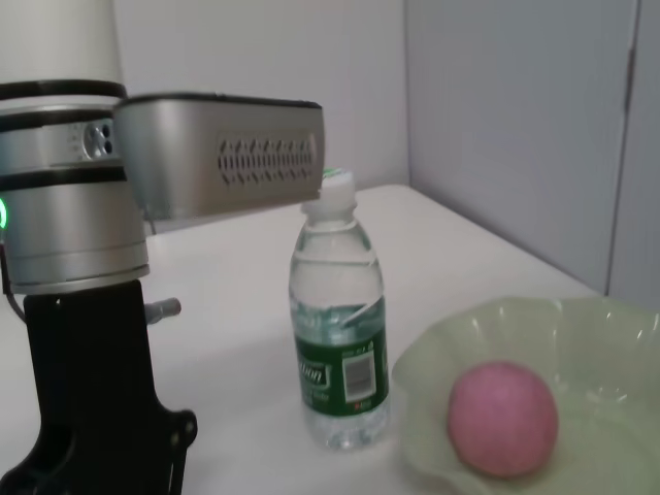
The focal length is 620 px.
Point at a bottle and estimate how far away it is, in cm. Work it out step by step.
Pixel: (335, 278)
Edge pixels: (290, 312), (384, 306)
Apparent span = sqrt((384 - 290)^2 + (312 - 306)^2) = 94 px
Real span ≈ 5.9 cm
Depth = focal length * real span / apparent span = 620 * 5.9 / 94 = 38.9 cm
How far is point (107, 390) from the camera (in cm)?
25.7
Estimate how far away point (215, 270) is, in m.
0.686
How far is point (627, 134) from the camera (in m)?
0.502
